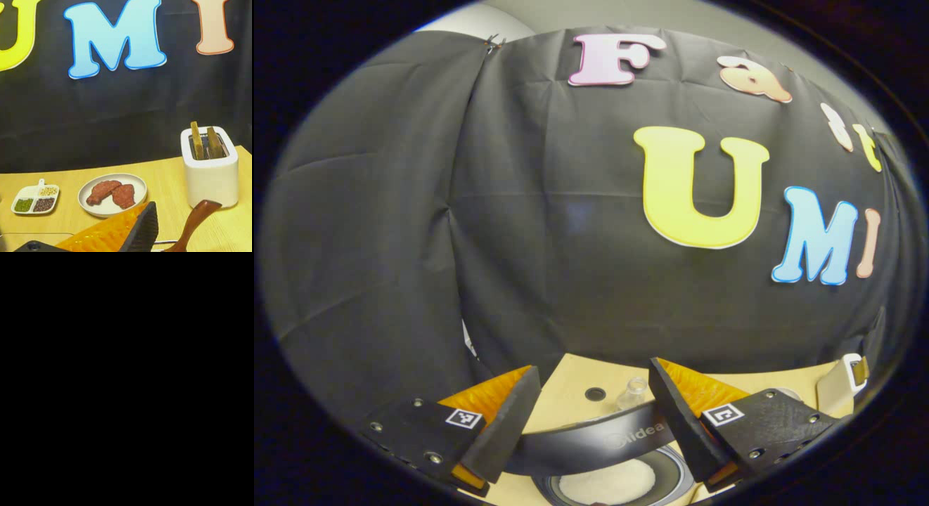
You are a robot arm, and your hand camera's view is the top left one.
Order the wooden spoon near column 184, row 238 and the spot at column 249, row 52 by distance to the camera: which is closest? The wooden spoon near column 184, row 238
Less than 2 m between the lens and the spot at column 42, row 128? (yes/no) Yes
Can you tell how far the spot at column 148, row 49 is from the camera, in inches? Roughly 31.6 in
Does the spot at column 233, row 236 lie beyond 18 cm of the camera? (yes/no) Yes
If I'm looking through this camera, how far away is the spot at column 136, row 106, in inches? Roughly 33.8 in
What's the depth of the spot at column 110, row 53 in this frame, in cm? Roughly 79.9 cm
